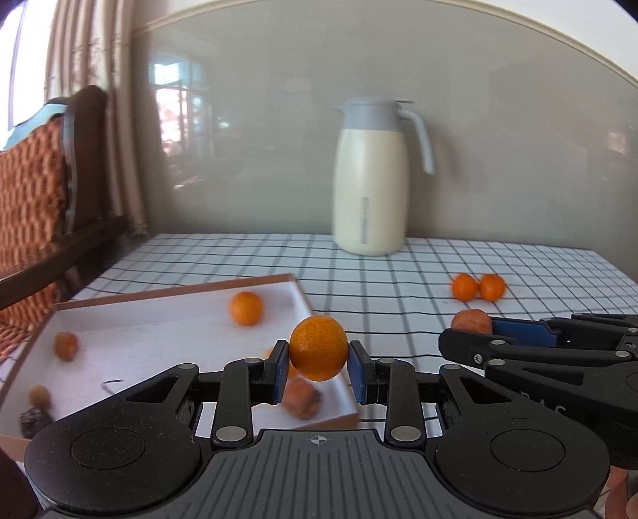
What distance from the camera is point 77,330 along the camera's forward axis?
295 millimetres

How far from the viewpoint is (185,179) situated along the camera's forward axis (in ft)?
2.082

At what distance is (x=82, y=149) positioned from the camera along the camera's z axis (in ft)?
1.521

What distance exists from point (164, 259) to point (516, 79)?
2.783 ft

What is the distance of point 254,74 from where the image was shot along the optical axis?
520 millimetres

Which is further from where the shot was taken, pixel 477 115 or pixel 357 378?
pixel 477 115

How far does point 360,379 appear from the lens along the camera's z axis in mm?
107

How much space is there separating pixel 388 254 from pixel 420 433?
19.10 inches

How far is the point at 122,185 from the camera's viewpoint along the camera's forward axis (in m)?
0.599

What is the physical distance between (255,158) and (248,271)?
0.915ft

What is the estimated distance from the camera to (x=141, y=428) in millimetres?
55

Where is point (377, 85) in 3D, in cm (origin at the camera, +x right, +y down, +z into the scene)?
(11.8, -38.8, 51.1)

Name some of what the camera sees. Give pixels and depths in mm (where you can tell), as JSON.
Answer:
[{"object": "smaller orange fruit", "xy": [65, 345]}, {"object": "white black-checked tablecloth", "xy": [398, 279], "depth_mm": 445}, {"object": "brownish fruit", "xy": [302, 398], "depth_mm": 216}]

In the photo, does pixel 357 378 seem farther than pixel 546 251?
No

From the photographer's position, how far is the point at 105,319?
1.007ft

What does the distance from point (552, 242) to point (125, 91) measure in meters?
1.131

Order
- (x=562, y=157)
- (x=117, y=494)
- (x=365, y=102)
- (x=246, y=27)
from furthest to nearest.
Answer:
(x=562, y=157) → (x=246, y=27) → (x=365, y=102) → (x=117, y=494)

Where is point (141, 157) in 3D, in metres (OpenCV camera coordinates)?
(-0.447, -0.300, 0.614)
